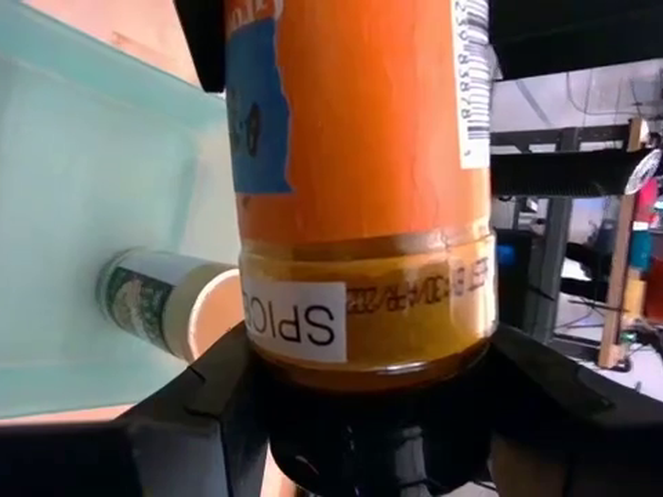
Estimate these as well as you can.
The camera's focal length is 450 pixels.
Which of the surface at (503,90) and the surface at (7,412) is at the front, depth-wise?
surface at (7,412)
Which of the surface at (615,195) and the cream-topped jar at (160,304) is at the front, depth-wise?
cream-topped jar at (160,304)
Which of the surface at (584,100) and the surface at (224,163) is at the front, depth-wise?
surface at (224,163)
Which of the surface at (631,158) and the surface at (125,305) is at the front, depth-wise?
surface at (125,305)
